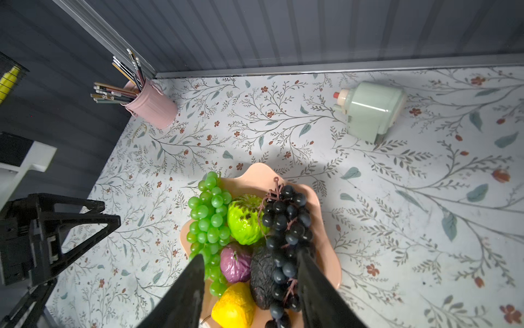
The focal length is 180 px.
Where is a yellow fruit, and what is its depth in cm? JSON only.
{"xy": [233, 309], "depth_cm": 24.3}
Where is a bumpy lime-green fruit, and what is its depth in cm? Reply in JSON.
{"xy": [243, 211], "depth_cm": 28.4}
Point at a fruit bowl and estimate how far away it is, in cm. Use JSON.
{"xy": [255, 181], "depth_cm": 33.3}
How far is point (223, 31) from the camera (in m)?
0.447
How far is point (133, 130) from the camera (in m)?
0.623
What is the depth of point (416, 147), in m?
0.290
